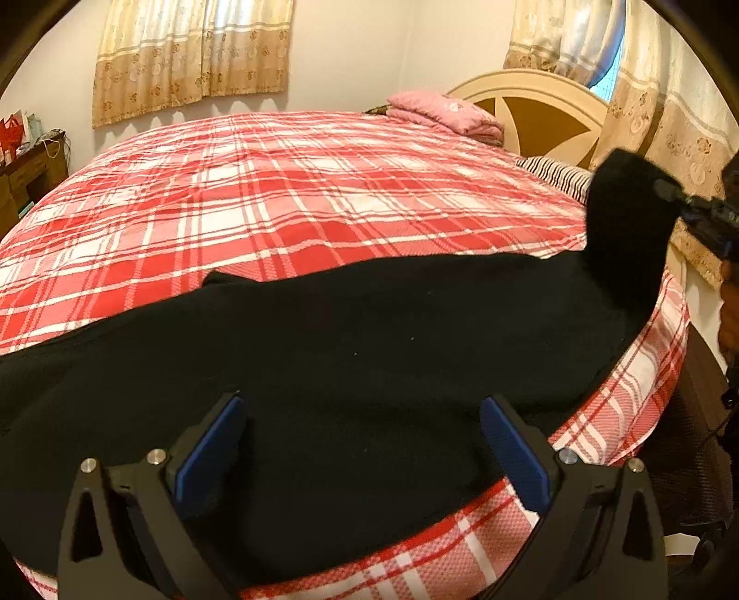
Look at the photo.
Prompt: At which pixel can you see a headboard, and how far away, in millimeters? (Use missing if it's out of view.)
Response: column 541, row 106, 906 mm

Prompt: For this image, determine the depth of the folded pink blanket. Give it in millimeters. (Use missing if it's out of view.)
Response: 1057 mm.

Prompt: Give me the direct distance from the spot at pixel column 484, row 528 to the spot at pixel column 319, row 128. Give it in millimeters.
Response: 917 mm.

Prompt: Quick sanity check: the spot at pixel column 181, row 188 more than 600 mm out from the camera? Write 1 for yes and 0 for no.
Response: 0

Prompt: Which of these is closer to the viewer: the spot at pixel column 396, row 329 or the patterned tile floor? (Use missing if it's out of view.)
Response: missing

